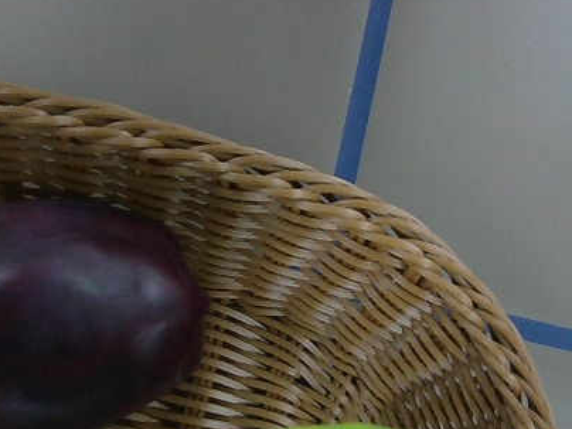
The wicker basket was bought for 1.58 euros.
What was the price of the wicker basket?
1.58 euros
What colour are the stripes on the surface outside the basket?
Blue
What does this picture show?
A woven basket holding a shiny dark purple object and part of something bright green, on a pale grey surface with blue lines.
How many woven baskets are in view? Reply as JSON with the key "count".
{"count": 1}
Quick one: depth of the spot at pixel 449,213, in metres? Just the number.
0.286
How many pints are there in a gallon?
There are eight pints in a gallon.
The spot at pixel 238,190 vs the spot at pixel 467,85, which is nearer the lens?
spot at pixel 238,190
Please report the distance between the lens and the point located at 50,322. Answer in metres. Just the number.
0.188
